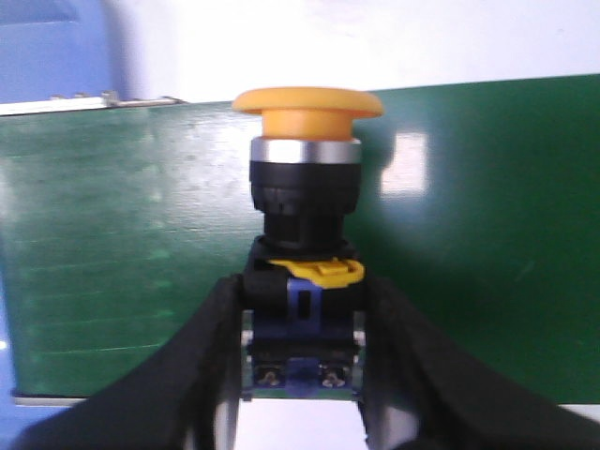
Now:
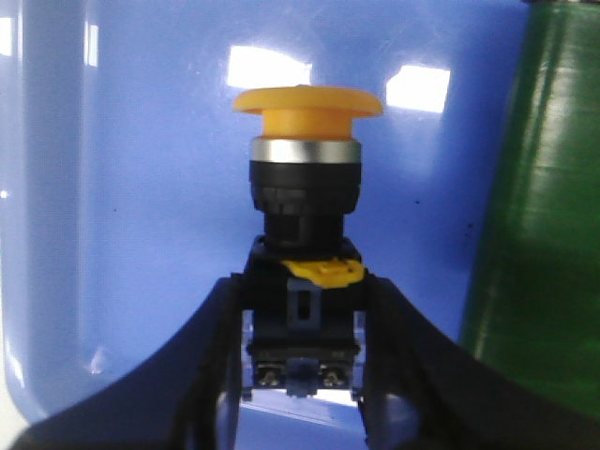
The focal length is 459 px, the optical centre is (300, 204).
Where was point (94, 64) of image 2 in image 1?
out of view
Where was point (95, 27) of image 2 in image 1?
out of view
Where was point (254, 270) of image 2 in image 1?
on the gripper
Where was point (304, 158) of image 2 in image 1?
moved
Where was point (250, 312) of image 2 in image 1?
moved
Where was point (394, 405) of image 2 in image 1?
on the gripper
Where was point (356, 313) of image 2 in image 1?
moved
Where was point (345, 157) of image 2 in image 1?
moved
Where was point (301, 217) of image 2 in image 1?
moved
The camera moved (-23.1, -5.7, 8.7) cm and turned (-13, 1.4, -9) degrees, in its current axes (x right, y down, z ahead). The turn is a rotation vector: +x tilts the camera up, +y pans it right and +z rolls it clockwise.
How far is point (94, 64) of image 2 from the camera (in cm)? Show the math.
In image 1: out of view, so can't triangulate
Estimated depth ≈ 22.3 cm
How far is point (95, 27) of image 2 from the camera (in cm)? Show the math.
In image 1: out of view, so can't triangulate
Estimated depth ≈ 21.7 cm
